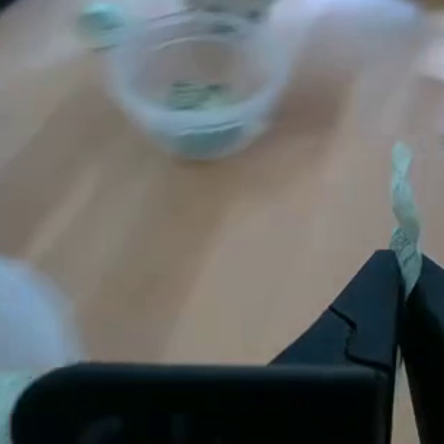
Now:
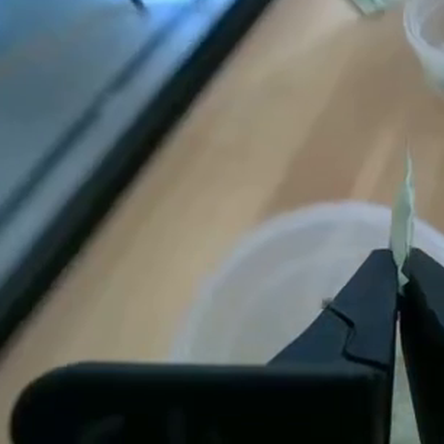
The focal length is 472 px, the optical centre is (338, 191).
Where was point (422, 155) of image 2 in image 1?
[124, 198]
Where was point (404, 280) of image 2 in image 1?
on the gripper
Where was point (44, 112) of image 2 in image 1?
out of view
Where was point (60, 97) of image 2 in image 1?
out of view
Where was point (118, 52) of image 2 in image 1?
out of view
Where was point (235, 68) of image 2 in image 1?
out of view
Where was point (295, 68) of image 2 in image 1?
out of view
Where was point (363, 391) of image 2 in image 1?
on the gripper
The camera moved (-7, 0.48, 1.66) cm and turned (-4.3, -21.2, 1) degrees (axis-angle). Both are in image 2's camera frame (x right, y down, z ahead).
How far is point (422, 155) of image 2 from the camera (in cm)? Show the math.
Match in image 1: (124, 198)
Lens distortion: small
With the camera's turn undone = (124, 198) rotated by (4.3, 21.2, -1) degrees = (311, 165)
Shift in x = 311 - 422 = -111 px
Pixels from centre = 311 - 338 = -27 px
Depth = (focal length * move right - pixels from centre * move ahead) / shift = (472 * (-7) - (-27) * 1.66) / (-111) = (-3304 - (-44.82)) / (-111) = -3259.18 / (-111) = 29.4 cm
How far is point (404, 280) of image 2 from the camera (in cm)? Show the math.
Match in image 1: it moves with the camera, so can't triangulate
Estimated depth: about 8.9 cm
